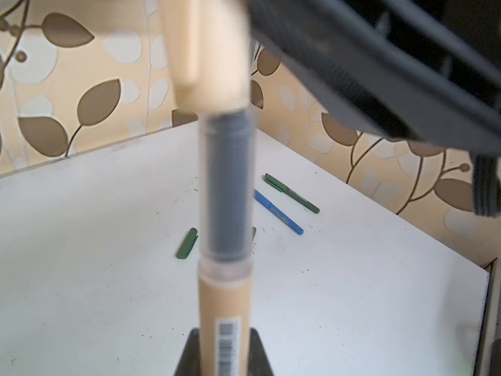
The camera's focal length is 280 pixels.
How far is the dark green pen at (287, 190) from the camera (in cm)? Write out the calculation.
Actual span ~ 13.7 cm
Edges: (263, 175), (319, 212)
Span in pixels = sqrt((319 - 263)**2 + (212 - 175)**2) = 67 px
Distance from the camera = focal length * actual span / span in pixels = 280 * 13.7 / 67 = 57.3 cm
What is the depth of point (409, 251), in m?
0.53
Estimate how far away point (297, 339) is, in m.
0.37
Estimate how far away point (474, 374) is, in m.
0.38
